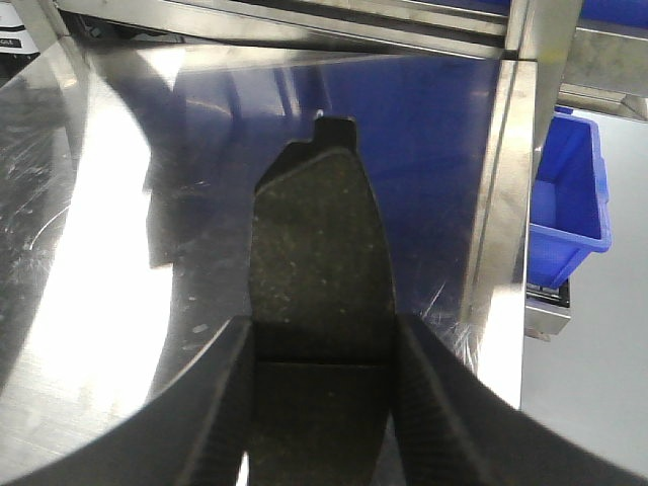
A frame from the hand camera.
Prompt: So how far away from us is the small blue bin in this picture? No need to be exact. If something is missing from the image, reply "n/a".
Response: approximately 110 centimeters

